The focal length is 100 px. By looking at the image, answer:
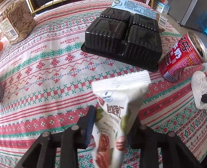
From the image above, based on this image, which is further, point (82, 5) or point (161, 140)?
point (82, 5)

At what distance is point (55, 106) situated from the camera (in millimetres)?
122

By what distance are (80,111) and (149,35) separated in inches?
5.24

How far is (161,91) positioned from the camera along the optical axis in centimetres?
13.2

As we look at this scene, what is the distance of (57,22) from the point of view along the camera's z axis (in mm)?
205

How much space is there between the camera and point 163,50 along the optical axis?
0.170 meters

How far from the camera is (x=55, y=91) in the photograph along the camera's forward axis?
13.2 centimetres

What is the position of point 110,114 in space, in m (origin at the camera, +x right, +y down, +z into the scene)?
(0.006, 0.028, 0.087)

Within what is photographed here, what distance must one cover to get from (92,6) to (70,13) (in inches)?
3.01

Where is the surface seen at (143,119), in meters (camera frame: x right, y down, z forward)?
(0.052, 0.047, 0.117)

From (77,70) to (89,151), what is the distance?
116mm

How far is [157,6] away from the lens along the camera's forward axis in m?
0.909

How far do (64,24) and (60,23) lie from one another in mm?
20

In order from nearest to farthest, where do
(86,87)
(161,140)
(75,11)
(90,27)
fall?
(161,140), (90,27), (86,87), (75,11)

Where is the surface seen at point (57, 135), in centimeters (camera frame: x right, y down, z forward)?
(-4.2, 4.6, 7.2)

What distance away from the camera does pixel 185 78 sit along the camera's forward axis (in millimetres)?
143

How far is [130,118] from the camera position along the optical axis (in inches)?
2.78

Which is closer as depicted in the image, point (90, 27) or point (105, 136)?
point (105, 136)

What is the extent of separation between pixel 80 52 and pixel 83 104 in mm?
89

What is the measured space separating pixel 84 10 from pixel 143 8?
0.177m

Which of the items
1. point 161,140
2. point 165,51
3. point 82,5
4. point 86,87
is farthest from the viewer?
point 82,5

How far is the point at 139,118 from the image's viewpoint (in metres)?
0.118

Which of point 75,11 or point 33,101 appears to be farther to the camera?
point 75,11
